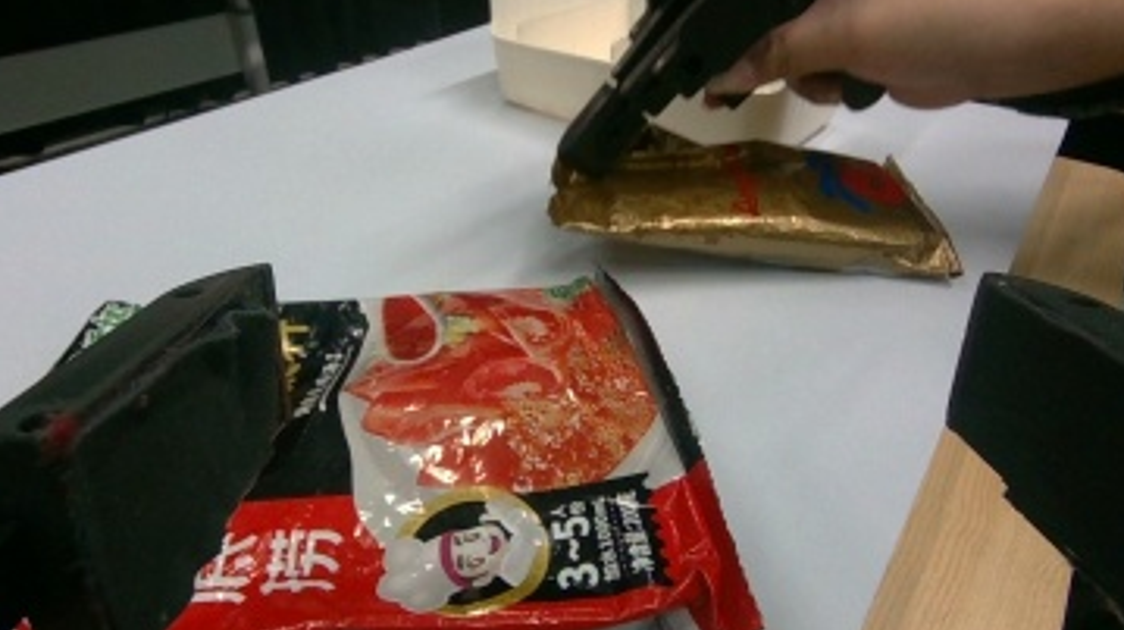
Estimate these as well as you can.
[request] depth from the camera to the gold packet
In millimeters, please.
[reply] 314
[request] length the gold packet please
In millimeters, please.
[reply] 185
